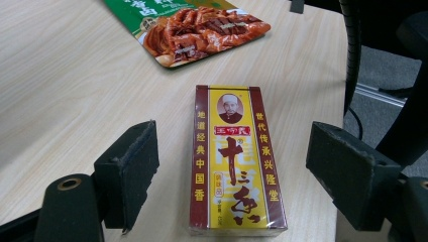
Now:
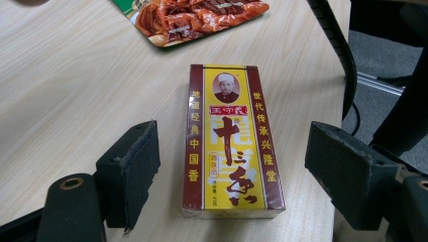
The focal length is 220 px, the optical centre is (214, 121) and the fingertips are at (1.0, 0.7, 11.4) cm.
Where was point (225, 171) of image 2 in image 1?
[230, 190]
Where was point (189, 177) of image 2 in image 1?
[195, 197]
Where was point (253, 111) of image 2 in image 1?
[256, 131]
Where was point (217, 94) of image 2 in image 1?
[222, 114]
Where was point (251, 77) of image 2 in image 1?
[254, 97]
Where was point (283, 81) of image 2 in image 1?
[284, 100]
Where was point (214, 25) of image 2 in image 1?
[218, 45]
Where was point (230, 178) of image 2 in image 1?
[234, 198]
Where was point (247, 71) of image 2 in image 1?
[250, 91]
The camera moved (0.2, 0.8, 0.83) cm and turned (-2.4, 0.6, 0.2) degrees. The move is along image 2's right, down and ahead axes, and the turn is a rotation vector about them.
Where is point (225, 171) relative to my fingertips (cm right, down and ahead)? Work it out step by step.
Match in image 1: (230, 190)
Lens distortion: small
Corrected for the turn = (230, 190) rotated by (2.4, -0.6, -0.2) degrees = (228, 180)
Disparity in y = 180 - 171 = 9 px, too small to triangulate
Estimated depth ≈ 13.3 cm
Right of the camera = (x - centre x) * depth / focal length = (225 - 214) * 13.3 / 220 = 0.7 cm
Down from the camera = (y - centre y) * depth / focal length = (171 - 121) * 13.3 / 220 = 3.0 cm
From the fingertips = (right, down, depth) - fingertips = (0.7, 3.0, 13.3) - (1.0, 0.7, 11.4) = (-0.3, 2.3, 1.9) cm
Would closing now pinch that exact spot? no
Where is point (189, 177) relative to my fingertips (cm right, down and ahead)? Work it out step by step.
Match in image 1: (195, 197)
Lens distortion: small
Corrected for the turn = (195, 197) rotated by (2.4, -0.6, -0.2) degrees = (193, 187)
Disparity in y = 187 - 177 = 10 px
Pixels from centre = 187 - 121 = 66 px
Depth = (focal length * move down - pixels from centre * move ahead) / disparity = (220 * 0.8 - 66 * 0.83) / 10 = (176 - 54.78) / 10 = 121.22 / 10 = 12.1 cm
Right of the camera = (x - centre x) * depth / focal length = (189 - 214) * 12.1 / 220 = -1.4 cm
Down from the camera = (y - centre y) * depth / focal length = (177 - 121) * 12.1 / 220 = 3.1 cm
From the fingertips = (right, down, depth) - fingertips = (-1.4, 3.1, 12.1) - (1.0, 0.7, 11.4) = (-2.4, 2.4, 0.7) cm
Would closing now pinch that exact spot? no
